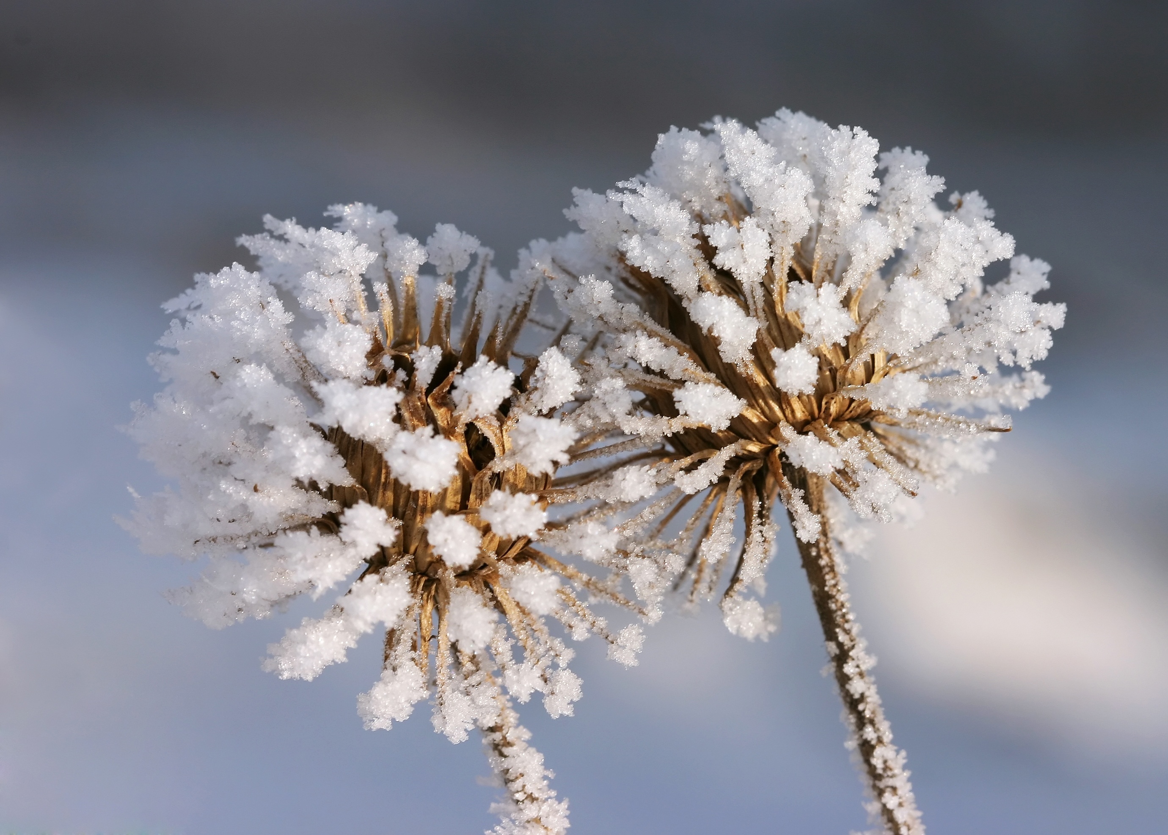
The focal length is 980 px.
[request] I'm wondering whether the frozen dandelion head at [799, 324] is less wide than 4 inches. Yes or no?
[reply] yes
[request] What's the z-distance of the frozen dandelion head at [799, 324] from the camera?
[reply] 2.8 inches
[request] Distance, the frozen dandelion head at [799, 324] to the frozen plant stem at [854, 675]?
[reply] 1.2 inches
